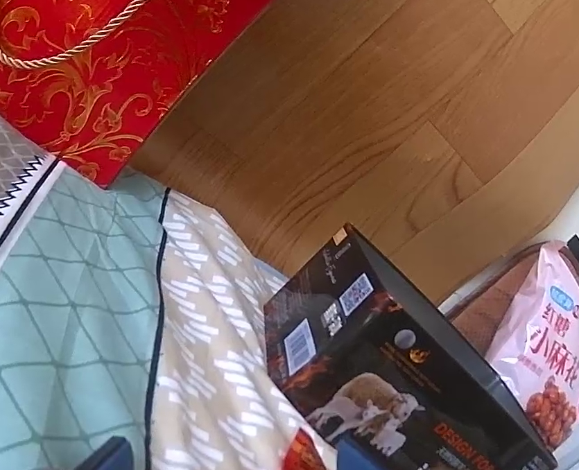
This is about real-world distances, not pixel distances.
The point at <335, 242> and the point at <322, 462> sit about 15.4 cm from each other.
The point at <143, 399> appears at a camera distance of 17.8 cm.
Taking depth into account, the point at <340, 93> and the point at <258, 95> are 6.7 cm apart.
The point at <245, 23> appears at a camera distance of 28.5 cm.
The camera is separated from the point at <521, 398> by 46.8 cm.
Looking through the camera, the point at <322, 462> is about 21.3 cm away.
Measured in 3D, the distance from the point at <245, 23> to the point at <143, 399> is 21.6 cm.
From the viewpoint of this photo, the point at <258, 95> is 40.7 cm away.
